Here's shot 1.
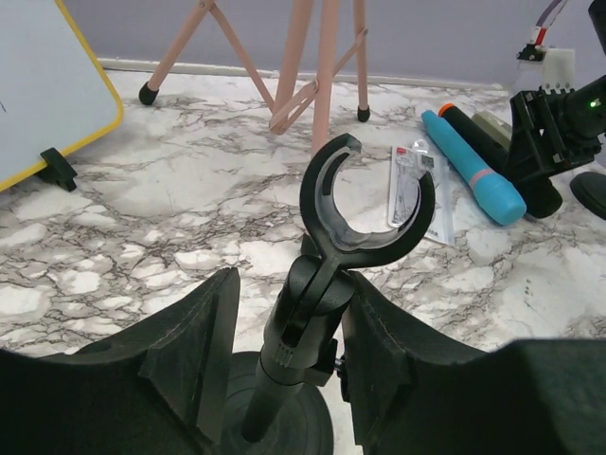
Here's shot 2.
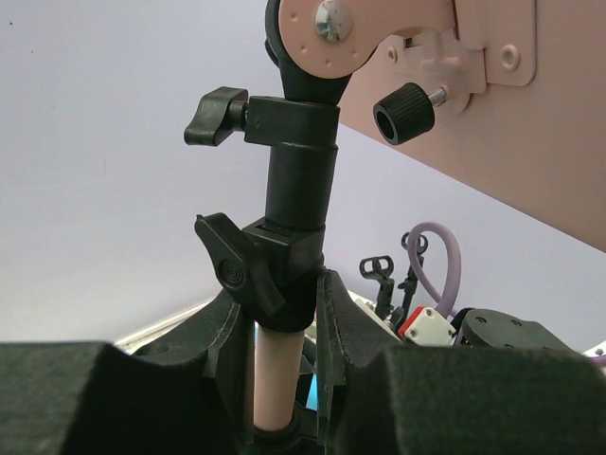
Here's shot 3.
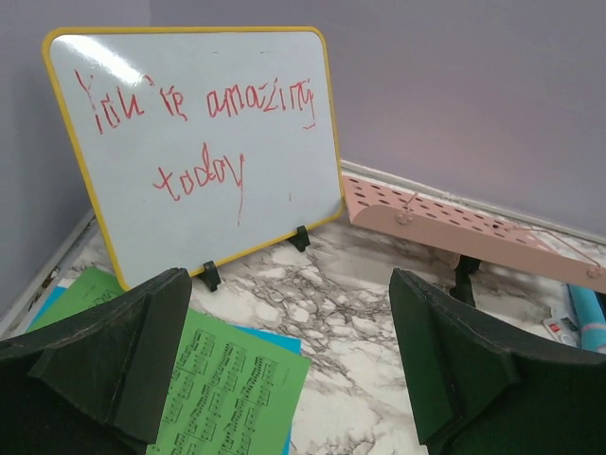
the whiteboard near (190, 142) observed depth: 43.2 centimetres
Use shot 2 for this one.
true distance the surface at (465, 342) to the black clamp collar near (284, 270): 16.1 centimetres
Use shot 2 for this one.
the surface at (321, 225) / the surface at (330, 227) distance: 86.0 centimetres
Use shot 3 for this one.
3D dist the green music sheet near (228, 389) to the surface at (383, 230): 26.2 centimetres
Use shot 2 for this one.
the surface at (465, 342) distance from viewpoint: 22.6 centimetres
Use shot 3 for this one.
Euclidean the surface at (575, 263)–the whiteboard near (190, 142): 52.1 centimetres
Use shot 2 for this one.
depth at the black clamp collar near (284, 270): 11.6 centimetres
